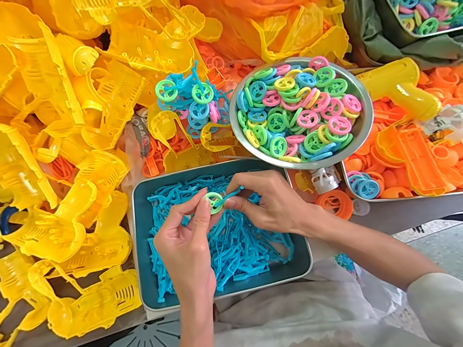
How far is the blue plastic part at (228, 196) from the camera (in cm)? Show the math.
Endpoints: (214, 207), (243, 186)
Real size ≈ 4.7 cm
Size in the image = √((243 - 214)² + (207 - 186)²) = 36 px
Focal length ≈ 210 px
Depth = focal length × real size / size in the image = 210 × 4.7 / 36 = 27.4 cm
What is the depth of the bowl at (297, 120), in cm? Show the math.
Endpoints: (229, 112), (374, 112)
Real size ≈ 22.0 cm
Size in the image = 374 - 229 = 145 px
Depth = focal length × real size / size in the image = 210 × 22.0 / 145 = 31.9 cm
